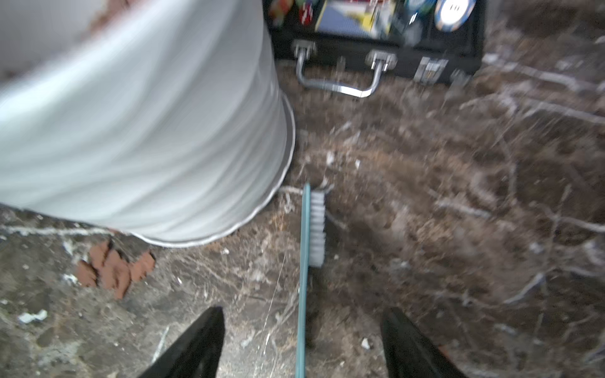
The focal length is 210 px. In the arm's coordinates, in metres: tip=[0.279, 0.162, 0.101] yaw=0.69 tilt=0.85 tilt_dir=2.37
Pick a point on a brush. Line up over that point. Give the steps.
Brush: pixel (303, 278)
Spot straight below the gripper: (315, 300)
Gap right in the image ≈ -0.009 m
Gap up in the image ≈ 0.017 m
Image right, in the arm's axes = (cos(yaw), sin(yaw)) = (cos(0.69), sin(0.69)) = (0.771, 0.637)
Image up, in the arm's axes = (-sin(yaw), cos(yaw)) = (-0.637, 0.771)
Move = gap right × image right + gap up × image up = -0.009 × (0.771, 0.637) + 0.017 × (-0.637, 0.771) = (-0.018, 0.007) m
New position = tip + move = (0.279, 0.162) + (-0.018, 0.007) = (0.261, 0.169) m
Length of the move = √((-0.018)² + 0.007²) = 0.019 m
Lined up before moving (within 0.02 m)? 0.019 < 0.02, so yes
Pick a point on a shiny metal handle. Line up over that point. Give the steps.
Shiny metal handle: pixel (340, 85)
Spot straight below the gripper: (315, 300)
Gap right in the image ≈ 0.037 m
Gap up in the image ≈ 0.225 m
Image right, in the arm's axes = (cos(yaw), sin(yaw)) = (cos(0.69), sin(0.69)) = (0.771, 0.637)
Image up, in the arm's axes = (-sin(yaw), cos(yaw)) = (-0.637, 0.771)
Move = gap right × image right + gap up × image up = 0.037 × (0.771, 0.637) + 0.225 × (-0.637, 0.771) = (-0.115, 0.197) m
New position = tip + move = (0.279, 0.162) + (-0.115, 0.197) = (0.164, 0.359) m
Length of the move = √((-0.115)² + 0.197²) = 0.228 m
Lined up before moving (within 0.02 m)? 0.228 ≥ 0.02, so no
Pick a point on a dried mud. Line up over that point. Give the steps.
Dried mud: pixel (111, 268)
Spot straight below the gripper: (315, 300)
Gap right in the image ≈ -0.209 m
Gap up in the image ≈ 0.025 m
Image right, in the arm's axes = (cos(yaw), sin(yaw)) = (cos(0.69), sin(0.69)) = (0.771, 0.637)
Image up, in the arm's axes = (-sin(yaw), cos(yaw)) = (-0.637, 0.771)
Move = gap right × image right + gap up × image up = -0.209 × (0.771, 0.637) + 0.025 × (-0.637, 0.771) = (-0.177, -0.114) m
New position = tip + move = (0.279, 0.162) + (-0.177, -0.114) = (0.102, 0.048) m
Length of the move = √((-0.177)² + (-0.114)²) = 0.211 m
Lined up before moving (within 0.02 m)? 0.211 ≥ 0.02, so no
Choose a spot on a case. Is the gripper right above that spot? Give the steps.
Case: pixel (405, 53)
Spot straight below the gripper: (315, 300)
Gap right in the image ≈ 0.107 m
Gap up in the image ≈ 0.235 m
Image right, in the arm's axes = (cos(yaw), sin(yaw)) = (cos(0.69), sin(0.69)) = (0.771, 0.637)
Image up, in the arm's axes = (-sin(yaw), cos(yaw)) = (-0.637, 0.771)
Move = gap right × image right + gap up × image up = 0.107 × (0.771, 0.637) + 0.235 × (-0.637, 0.771) = (-0.067, 0.249) m
New position = tip + move = (0.279, 0.162) + (-0.067, 0.249) = (0.212, 0.411) m
Length of the move = √((-0.067)² + 0.249²) = 0.258 m
Lined up (within 0.02 m)? 0.258 ≥ 0.02, so no
